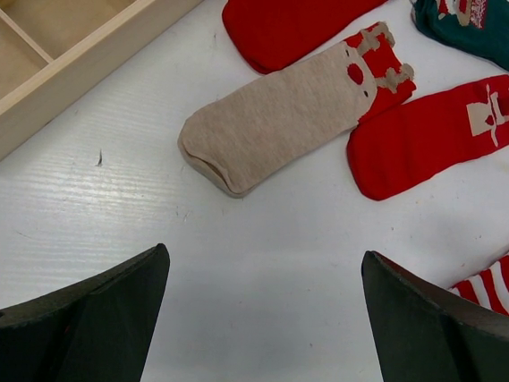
Between the compartmented pale wooden tray at pixel (56, 45) and the red-and-white striped sock at pixel (489, 288), the object the gripper's fingertips would have to travel farther to reach is the red-and-white striped sock.
Decreasing the gripper's distance from the red sock at pixel (442, 130) requires a lateral move to the right.
Looking at the image, the compartmented pale wooden tray at pixel (56, 45) is positioned relative to the red sock at pixel (442, 130) in this vertical direction: up.
